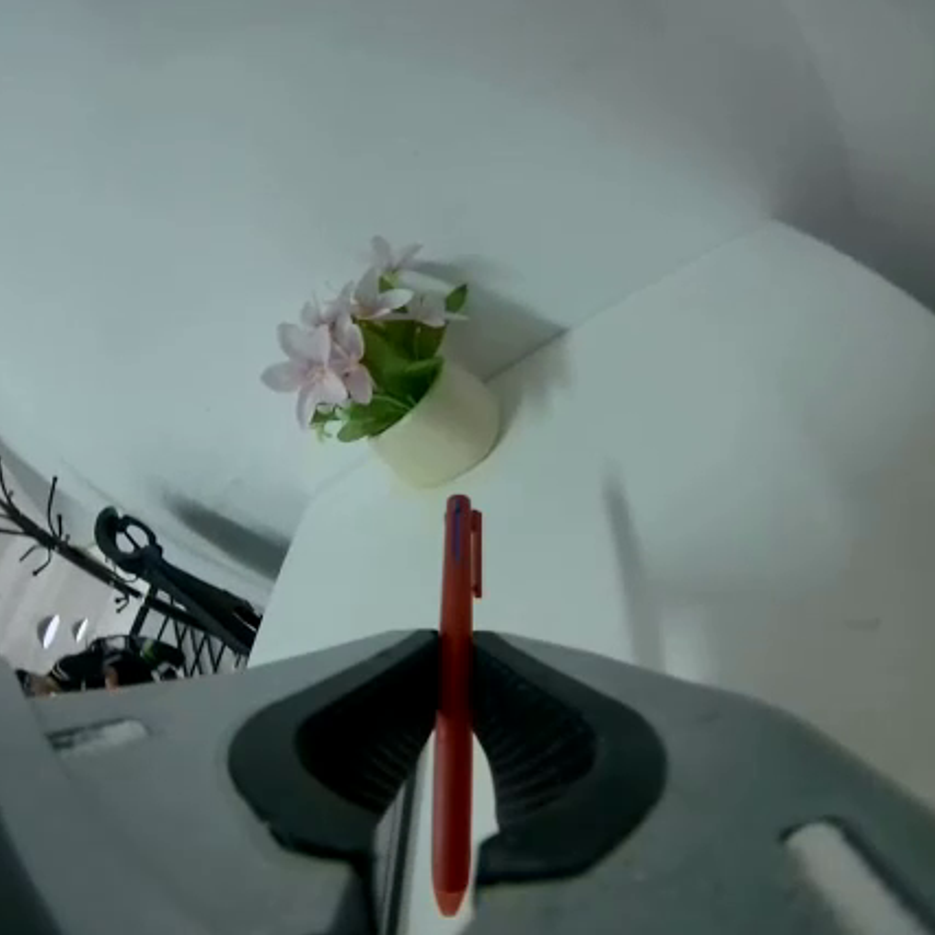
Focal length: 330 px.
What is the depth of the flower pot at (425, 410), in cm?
29.4
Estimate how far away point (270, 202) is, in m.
0.256
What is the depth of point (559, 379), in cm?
28.8
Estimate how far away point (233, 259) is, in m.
0.303
